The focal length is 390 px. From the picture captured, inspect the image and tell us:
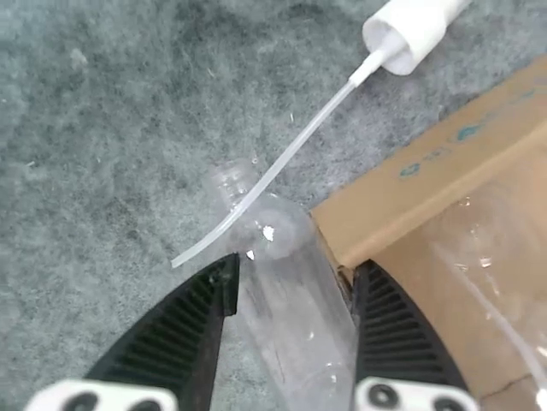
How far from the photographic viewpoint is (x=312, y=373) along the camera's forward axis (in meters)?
0.194

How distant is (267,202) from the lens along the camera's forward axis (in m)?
0.169

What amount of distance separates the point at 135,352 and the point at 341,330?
0.408 feet

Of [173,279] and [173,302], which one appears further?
[173,279]

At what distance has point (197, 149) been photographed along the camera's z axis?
0.522 ft

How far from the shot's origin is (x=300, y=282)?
180 millimetres

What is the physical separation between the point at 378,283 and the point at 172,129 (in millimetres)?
98

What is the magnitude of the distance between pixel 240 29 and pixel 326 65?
0.037 metres

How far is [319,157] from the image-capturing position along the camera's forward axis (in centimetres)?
16.8

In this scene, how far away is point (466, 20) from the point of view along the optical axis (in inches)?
6.46

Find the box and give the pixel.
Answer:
(427, 170)

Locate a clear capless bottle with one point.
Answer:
(287, 257)

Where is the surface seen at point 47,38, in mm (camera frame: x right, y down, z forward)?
(-82, -61, 143)

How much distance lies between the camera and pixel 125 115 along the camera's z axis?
15.2 centimetres

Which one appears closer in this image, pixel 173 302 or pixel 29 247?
pixel 173 302

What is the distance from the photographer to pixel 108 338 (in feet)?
0.577

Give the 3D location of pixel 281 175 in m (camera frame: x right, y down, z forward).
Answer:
(0.005, -0.012, 0.167)

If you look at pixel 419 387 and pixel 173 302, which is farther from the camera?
pixel 173 302

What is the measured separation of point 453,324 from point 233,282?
122 mm
